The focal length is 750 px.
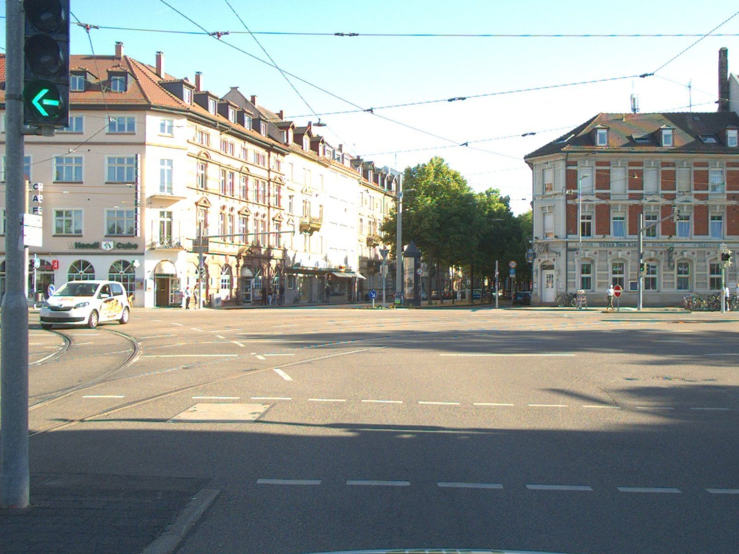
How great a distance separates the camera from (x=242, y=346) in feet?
54.5

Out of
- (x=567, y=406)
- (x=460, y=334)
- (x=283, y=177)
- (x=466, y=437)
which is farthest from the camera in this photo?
(x=283, y=177)

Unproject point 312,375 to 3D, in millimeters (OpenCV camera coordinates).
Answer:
(-883, 1458, 11640)

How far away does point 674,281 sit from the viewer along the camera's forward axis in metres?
55.4

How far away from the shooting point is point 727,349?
16801 mm

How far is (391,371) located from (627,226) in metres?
47.8

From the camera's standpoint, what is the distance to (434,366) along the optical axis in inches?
517

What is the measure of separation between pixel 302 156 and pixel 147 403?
236 feet

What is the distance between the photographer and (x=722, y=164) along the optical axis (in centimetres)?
5566

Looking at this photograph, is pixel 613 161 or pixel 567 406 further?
pixel 613 161

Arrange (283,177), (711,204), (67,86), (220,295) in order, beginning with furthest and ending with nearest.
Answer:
(283,177) > (220,295) > (711,204) > (67,86)

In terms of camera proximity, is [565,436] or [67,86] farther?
[565,436]

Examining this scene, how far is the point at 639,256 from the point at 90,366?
146ft

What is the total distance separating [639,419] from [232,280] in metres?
59.7

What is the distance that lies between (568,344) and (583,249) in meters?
40.0

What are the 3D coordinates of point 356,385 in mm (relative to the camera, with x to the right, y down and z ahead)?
(-186, 1474, 10663)

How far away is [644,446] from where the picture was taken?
703 centimetres

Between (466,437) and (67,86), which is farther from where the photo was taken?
(466,437)

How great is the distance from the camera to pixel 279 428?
748 centimetres

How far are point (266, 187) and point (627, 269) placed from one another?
114 feet

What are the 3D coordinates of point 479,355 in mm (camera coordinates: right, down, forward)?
(2254, 1534, 15221)

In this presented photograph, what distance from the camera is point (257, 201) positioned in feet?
232

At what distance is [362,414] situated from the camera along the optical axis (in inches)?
331
